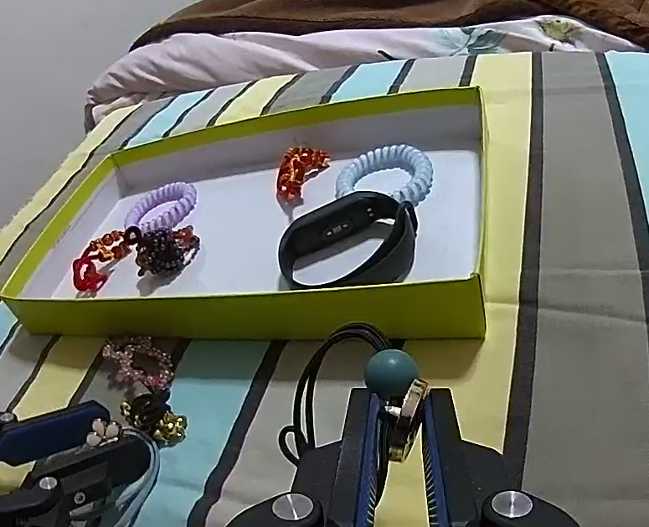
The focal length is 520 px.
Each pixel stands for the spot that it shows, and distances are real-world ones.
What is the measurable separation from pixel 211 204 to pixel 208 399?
0.478 ft

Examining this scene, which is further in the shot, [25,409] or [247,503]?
[25,409]

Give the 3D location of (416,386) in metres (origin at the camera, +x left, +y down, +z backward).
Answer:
(-0.021, 0.029, -0.117)

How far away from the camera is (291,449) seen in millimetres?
180

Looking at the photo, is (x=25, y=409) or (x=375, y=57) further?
(x=375, y=57)

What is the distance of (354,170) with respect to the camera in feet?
0.939

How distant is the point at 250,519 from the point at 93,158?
47.1 cm

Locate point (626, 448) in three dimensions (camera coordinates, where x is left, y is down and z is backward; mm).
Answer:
(-95, 60, -136)

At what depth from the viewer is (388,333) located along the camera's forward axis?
0.199 meters

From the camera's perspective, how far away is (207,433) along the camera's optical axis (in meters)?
0.197

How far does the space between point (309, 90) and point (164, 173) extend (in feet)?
0.439

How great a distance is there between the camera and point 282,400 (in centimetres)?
19.8

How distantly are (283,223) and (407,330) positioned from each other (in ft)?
0.364

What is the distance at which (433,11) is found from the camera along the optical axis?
657mm

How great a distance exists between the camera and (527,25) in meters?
0.491

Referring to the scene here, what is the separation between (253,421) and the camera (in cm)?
19.5

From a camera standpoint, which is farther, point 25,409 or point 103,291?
point 103,291

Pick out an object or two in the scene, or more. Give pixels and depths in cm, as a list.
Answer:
- teal bead [391, 373]: 11.9 cm
- lime-green tray [249, 312]: 20.9 cm
